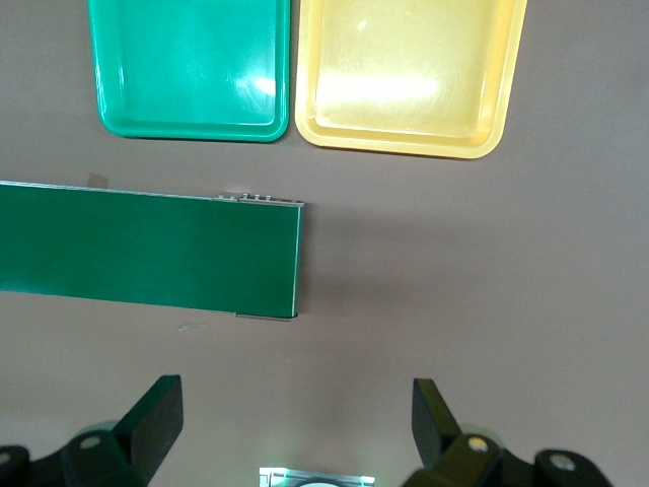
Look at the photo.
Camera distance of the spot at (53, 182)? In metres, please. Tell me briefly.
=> Maybe 0.565 m.
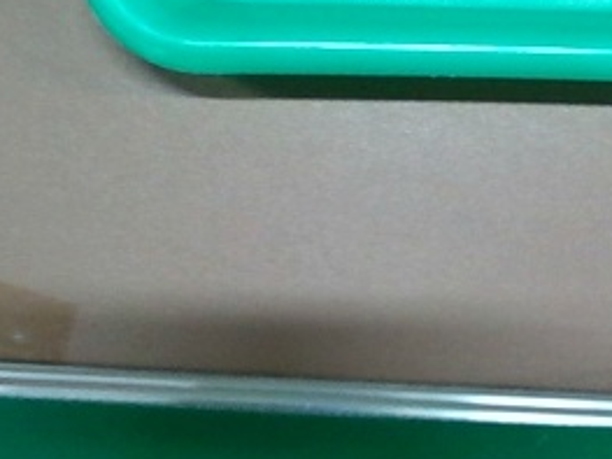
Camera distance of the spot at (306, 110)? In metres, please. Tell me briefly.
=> Maybe 0.244 m.
